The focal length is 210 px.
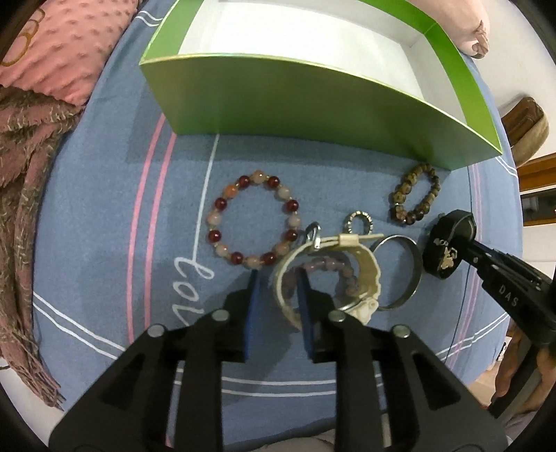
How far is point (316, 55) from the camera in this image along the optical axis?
15.3 centimetres

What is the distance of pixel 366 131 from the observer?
0.126 m

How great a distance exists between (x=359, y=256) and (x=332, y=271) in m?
0.021

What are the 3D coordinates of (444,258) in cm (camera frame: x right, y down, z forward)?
(15.0, 3.3, 14.7)

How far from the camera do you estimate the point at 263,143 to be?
13.9cm

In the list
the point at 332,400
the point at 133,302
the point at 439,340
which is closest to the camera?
the point at 133,302

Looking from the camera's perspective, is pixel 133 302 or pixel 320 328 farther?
pixel 133 302

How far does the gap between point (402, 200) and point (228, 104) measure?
14.2 cm

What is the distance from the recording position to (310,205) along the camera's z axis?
142 millimetres

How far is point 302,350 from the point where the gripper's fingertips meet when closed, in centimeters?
6.1

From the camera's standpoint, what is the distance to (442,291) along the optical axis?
0.165 metres

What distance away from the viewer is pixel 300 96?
0.302 feet

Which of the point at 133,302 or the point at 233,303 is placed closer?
the point at 233,303

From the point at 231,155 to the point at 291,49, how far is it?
122mm

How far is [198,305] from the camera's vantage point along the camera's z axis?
0.123 m

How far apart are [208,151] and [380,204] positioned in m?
0.132

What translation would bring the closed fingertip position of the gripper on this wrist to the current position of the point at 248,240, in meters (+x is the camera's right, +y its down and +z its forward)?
(-0.018, -0.023, 0.002)

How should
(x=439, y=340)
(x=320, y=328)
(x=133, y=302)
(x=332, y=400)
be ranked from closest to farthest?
1. (x=320, y=328)
2. (x=133, y=302)
3. (x=332, y=400)
4. (x=439, y=340)

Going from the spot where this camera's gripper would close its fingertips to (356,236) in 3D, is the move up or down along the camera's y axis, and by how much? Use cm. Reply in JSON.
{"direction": "up", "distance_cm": 2.6}

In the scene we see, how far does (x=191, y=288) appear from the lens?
123mm

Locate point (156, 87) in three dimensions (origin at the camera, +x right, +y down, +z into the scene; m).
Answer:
(-0.057, -0.063, 0.074)

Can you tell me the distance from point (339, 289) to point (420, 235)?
9.4cm

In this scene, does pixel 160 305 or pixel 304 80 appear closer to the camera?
pixel 304 80

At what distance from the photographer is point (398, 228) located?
0.156 meters

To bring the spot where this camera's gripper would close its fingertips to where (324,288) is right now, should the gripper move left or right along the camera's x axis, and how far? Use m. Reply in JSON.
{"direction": "right", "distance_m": 0.032}

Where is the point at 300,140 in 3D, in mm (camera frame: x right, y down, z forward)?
(16, -58, 144)

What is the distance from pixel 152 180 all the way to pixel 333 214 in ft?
0.412
